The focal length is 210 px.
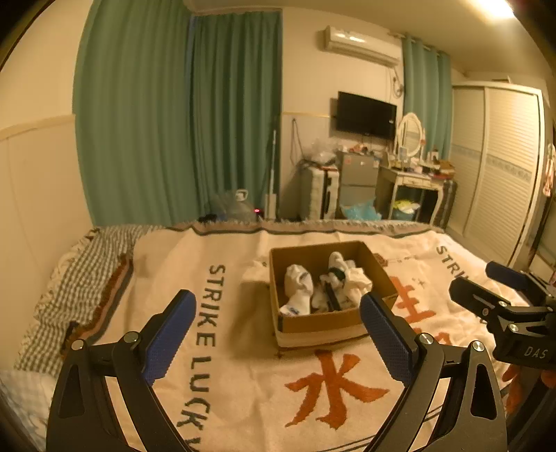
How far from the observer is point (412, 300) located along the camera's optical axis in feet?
1.448

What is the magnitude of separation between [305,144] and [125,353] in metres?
2.257

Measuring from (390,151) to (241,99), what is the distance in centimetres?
171.9

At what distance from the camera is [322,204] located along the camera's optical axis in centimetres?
194.3

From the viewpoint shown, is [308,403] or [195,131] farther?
[195,131]

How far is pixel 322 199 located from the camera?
75.61 inches

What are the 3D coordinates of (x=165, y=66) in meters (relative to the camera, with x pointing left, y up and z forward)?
(0.830, 1.254, 1.079)

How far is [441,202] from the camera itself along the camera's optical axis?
1.960m

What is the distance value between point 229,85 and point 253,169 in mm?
969

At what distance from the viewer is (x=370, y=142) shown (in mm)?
2039

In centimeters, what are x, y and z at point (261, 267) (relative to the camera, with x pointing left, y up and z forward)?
(3.7, -8.3, 52.9)

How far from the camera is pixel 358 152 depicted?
6.032 ft

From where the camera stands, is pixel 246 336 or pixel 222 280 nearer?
pixel 246 336

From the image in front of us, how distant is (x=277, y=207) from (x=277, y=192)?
168 millimetres

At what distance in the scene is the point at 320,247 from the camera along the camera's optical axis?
463 mm

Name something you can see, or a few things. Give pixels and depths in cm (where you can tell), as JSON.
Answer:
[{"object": "brown cardboard box", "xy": [323, 321], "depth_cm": 30.7}, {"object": "checked sheet", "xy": [69, 278]}]

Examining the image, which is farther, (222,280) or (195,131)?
(195,131)

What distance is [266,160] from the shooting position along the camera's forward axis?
7.153 ft
